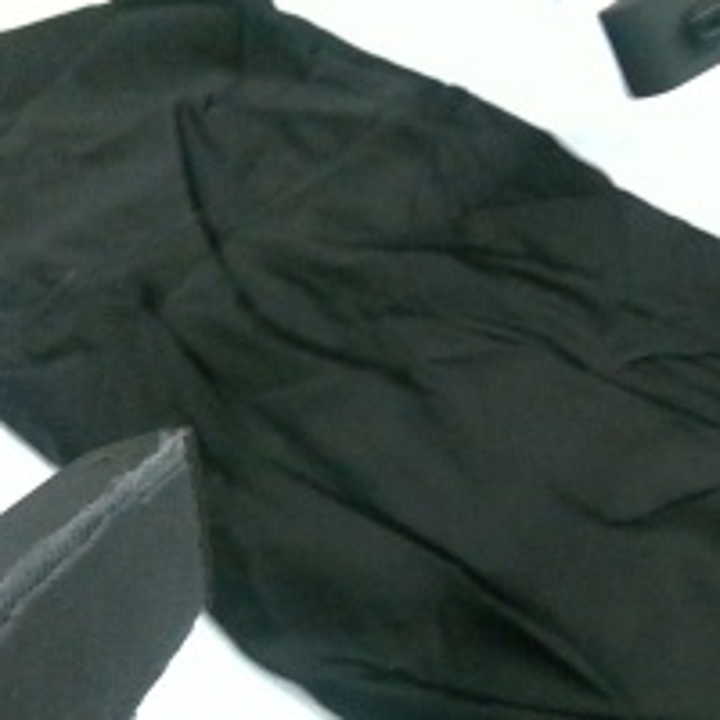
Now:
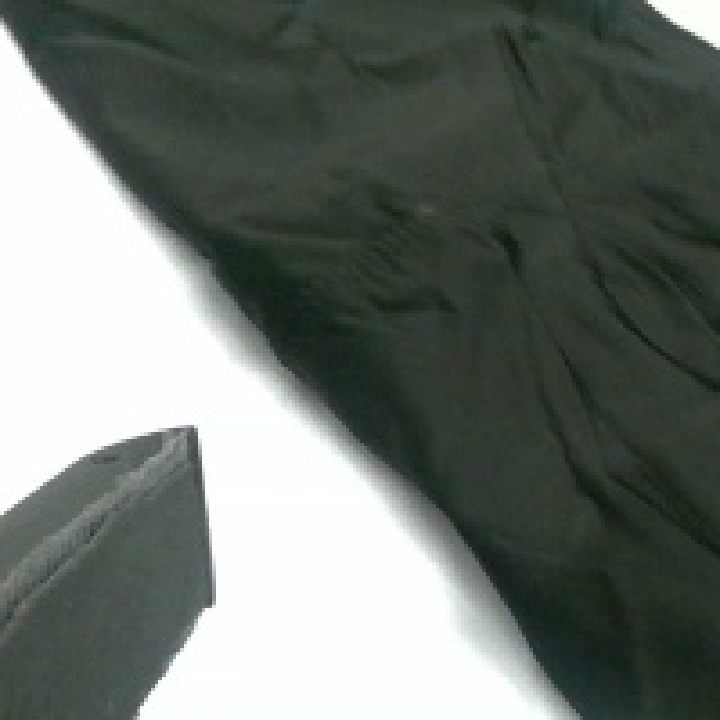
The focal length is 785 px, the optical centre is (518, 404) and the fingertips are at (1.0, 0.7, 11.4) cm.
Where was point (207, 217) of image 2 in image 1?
out of view
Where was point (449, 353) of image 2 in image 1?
[91, 383]
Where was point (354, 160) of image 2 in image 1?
[30, 243]
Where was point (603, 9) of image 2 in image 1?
[305, 57]
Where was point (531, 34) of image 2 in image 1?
[213, 100]
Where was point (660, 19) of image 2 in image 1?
[360, 55]
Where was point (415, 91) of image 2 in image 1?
[108, 170]
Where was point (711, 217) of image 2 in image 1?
[385, 222]
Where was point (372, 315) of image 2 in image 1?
[27, 366]
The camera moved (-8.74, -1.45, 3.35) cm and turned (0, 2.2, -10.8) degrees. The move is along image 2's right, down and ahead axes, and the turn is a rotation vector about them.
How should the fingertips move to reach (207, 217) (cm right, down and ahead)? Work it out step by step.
Match in image 1: out of view, so can't triangulate
Depth by eye: about 14.7 cm
Right of the camera = (x - centre x) * depth / focal length = (207 - 518) * 14.7 / 785 = -5.8 cm
Down from the camera = (y - centre y) * depth / focal length = (217 - 404) * 14.7 / 785 = -3.5 cm
Offset = (right, down, depth) - fingertips = (-5.8, -3.5, 14.7) - (1.0, 0.7, 11.4) = (-6.8, -4.2, 3.3) cm
Between the fingers? no
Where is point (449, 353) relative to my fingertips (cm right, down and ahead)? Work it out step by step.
Match in image 1: (91, 383)
Lens distortion: small
Without the rotation = (91, 383) rotated by (0, -2.2, 10.8) degrees = (63, 298)
Disparity in x = 63 - 449 = -386 px
Pixels from centre = 63 - 518 = -455 px
Depth = (focal length * move right - pixels from centre * move ahead) / disparity = (785 * (-8.74) - (-455) * 3.35) / (-386) = (-6860.9 - (-1524.25)) / (-386) = -5336.65 / (-386) = 13.8 cm
Right of the camera = (x - centre x) * depth / focal length = (449 - 518) * 13.8 / 785 = -1.2 cm
Down from the camera = (y - centre y) * depth / focal length = (353 - 404) * 13.8 / 785 = -0.9 cm
Offset = (right, down, depth) - fingertips = (-1.2, -0.9, 13.8) - (1.0, 0.7, 11.4) = (-2.2, -1.6, 2.4) cm
Between the fingers? no
